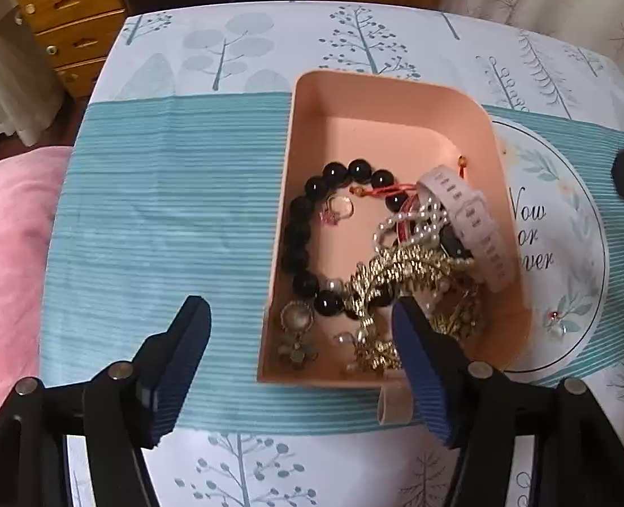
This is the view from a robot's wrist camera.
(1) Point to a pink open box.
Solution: <385, 117>
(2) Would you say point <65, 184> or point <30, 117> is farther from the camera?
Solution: point <30, 117>
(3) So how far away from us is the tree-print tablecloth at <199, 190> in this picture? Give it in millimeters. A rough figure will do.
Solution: 217 mm
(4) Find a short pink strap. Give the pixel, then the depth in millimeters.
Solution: <394, 402>, 157 mm
